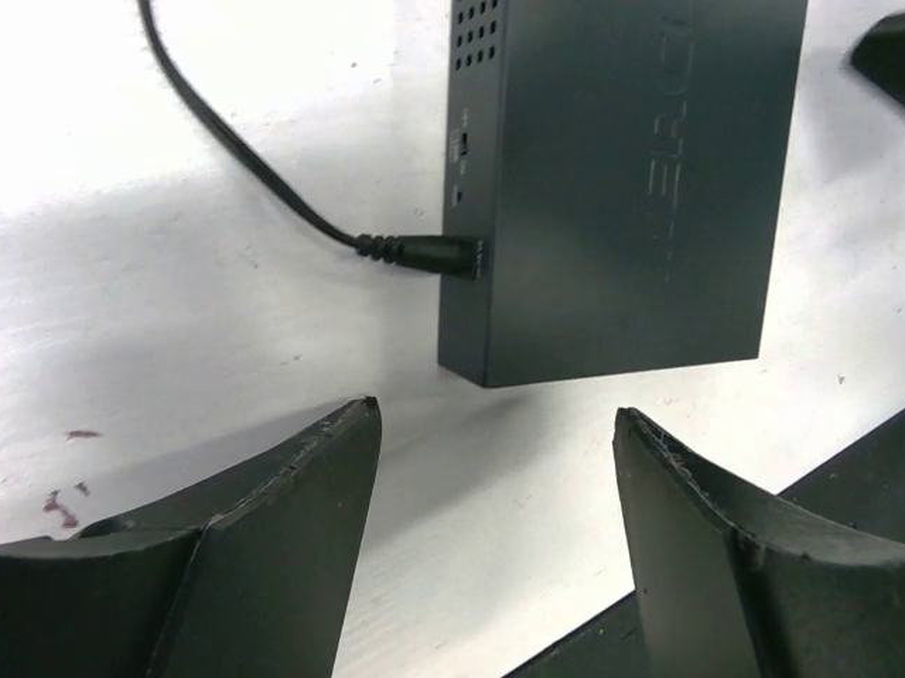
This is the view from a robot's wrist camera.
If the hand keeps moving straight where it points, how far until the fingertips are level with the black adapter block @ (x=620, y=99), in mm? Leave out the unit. 54
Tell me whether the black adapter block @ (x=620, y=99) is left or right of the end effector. right
